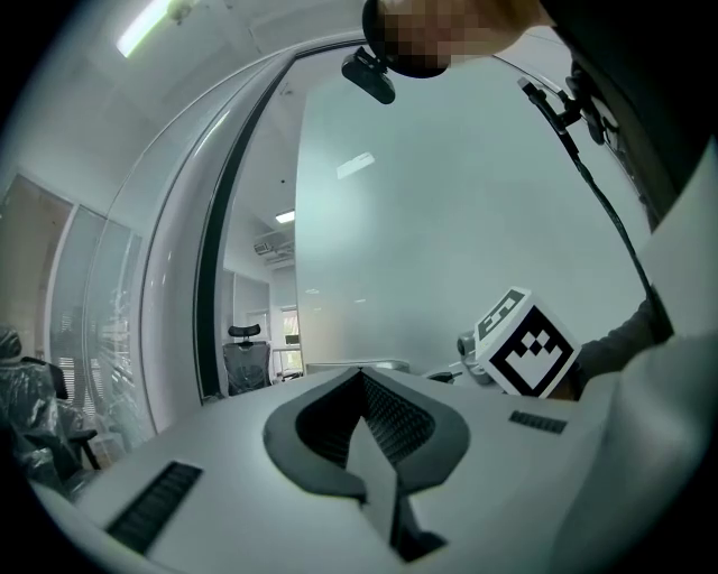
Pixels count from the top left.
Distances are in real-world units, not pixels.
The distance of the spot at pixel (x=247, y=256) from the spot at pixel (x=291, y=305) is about 1710 millimeters.
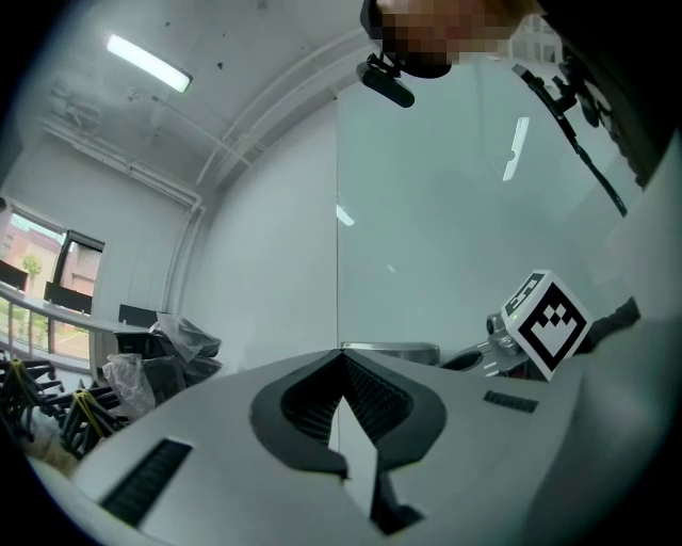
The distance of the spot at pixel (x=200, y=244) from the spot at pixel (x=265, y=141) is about 2081 millimeters.
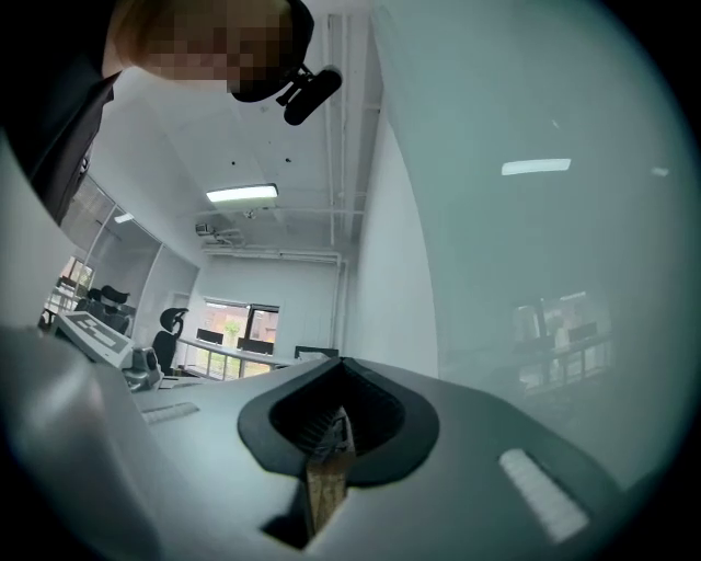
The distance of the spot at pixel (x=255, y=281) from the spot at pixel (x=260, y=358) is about 1796 millimeters.
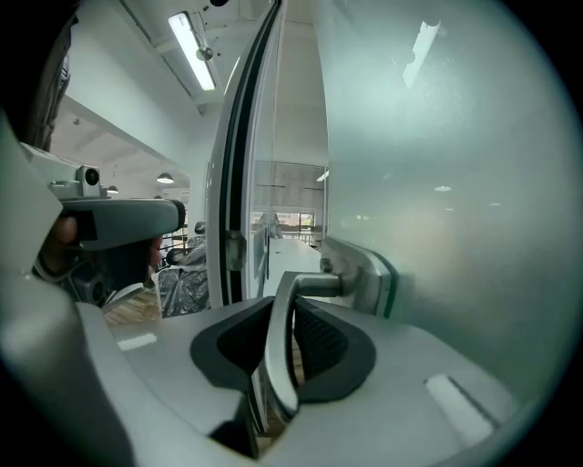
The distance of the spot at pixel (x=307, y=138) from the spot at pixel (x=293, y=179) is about 1039 millimeters.
